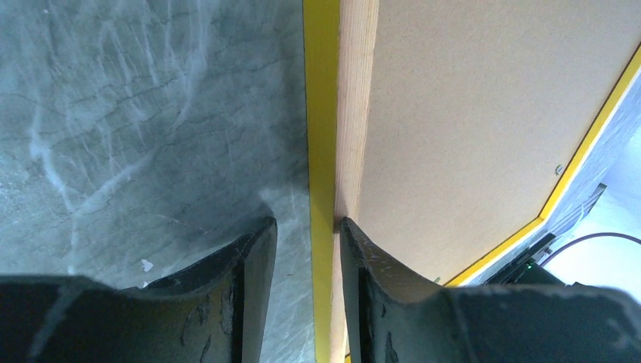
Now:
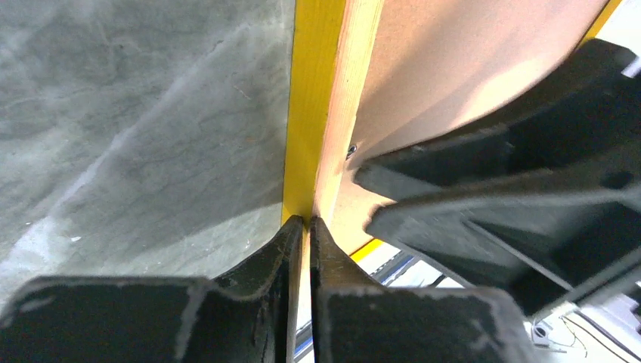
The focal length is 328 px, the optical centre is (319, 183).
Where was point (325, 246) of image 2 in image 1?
on the gripper
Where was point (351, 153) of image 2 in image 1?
hidden
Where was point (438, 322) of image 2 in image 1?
on the gripper
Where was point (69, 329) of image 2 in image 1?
on the gripper
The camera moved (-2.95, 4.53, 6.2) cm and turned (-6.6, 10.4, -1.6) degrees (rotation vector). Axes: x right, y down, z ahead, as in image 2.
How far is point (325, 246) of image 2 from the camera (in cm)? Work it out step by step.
Same point in image 1: it moves with the camera, so can't triangulate
Depth ~ 10.4 cm
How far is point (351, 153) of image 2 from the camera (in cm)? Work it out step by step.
Same point in image 1: hidden, so can't triangulate
Depth ~ 15.8 cm
